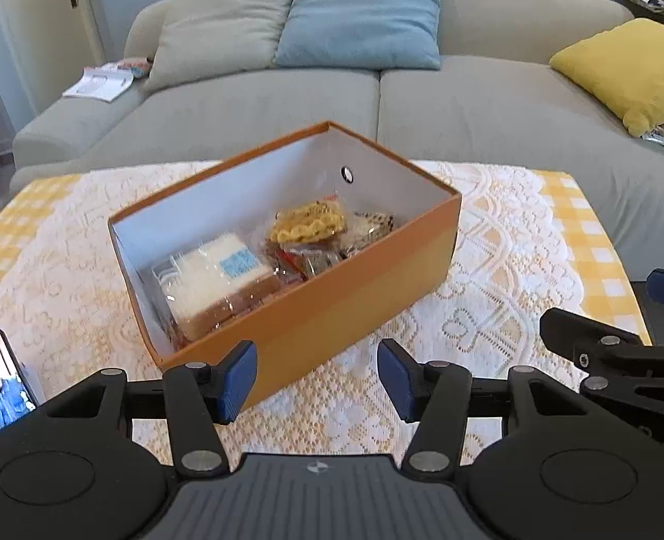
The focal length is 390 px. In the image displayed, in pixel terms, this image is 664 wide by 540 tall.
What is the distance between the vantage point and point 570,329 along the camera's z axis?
0.418ft

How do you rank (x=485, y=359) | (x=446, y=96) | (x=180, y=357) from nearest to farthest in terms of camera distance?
1. (x=180, y=357)
2. (x=485, y=359)
3. (x=446, y=96)

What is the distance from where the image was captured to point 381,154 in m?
0.408

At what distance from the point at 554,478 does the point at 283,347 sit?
0.865 ft

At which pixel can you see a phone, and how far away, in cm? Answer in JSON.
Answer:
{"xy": [0, 387], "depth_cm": 27.5}

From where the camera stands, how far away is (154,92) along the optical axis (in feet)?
3.324

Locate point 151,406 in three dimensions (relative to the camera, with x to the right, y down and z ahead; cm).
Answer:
(-4.6, 3.6, 8.8)

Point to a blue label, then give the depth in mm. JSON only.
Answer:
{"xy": [242, 262], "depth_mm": 378}

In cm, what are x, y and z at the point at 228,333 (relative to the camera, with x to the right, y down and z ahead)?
(-7.0, 4.3, 25.5)

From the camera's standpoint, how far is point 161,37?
97.3 centimetres

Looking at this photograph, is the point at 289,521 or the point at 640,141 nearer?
the point at 289,521

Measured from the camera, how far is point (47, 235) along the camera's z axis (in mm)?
549

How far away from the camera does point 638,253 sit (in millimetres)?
637

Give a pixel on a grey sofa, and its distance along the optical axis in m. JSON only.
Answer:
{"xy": [496, 117], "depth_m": 0.672}

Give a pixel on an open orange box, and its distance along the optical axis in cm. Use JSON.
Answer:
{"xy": [356, 288], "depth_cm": 31.4}

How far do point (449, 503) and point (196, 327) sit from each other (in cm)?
32.0

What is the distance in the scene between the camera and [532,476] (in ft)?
0.175

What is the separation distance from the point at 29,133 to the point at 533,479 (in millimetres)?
1211

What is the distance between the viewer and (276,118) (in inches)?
29.42

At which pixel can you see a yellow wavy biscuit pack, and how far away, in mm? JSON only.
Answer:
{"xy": [307, 221], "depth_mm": 402}

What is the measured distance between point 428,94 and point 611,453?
83.2 centimetres

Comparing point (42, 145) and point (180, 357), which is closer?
point (180, 357)
